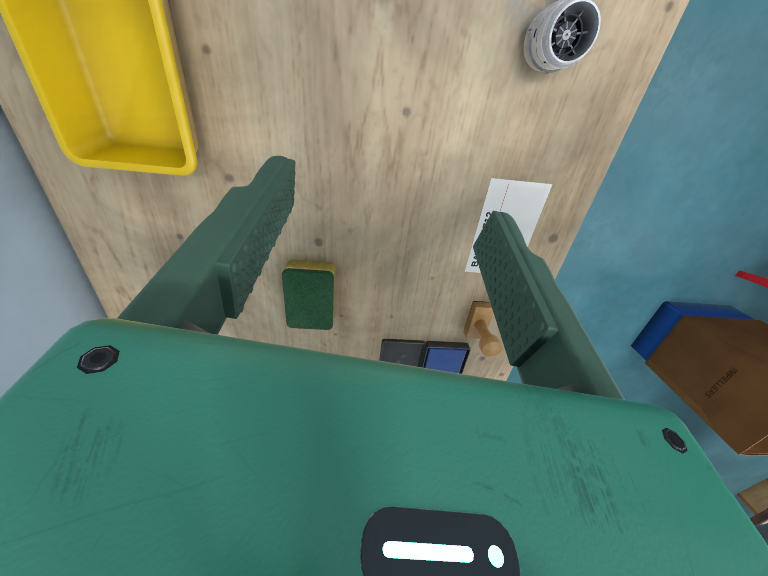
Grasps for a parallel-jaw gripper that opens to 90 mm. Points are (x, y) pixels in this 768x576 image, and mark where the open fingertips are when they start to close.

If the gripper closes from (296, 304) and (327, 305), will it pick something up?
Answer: No

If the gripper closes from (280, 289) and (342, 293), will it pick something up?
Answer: Yes

